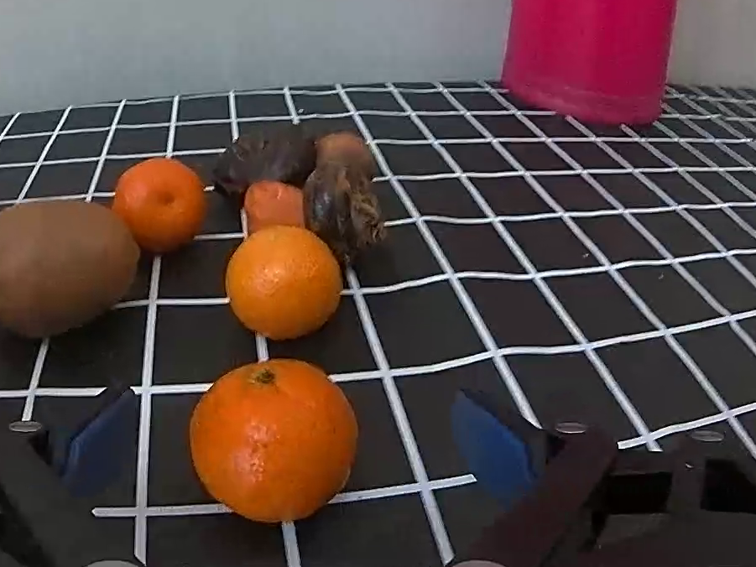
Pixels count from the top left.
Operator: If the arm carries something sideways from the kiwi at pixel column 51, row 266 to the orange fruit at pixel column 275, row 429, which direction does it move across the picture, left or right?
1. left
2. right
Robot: 2
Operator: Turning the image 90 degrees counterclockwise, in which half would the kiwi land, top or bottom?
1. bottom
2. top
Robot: 1
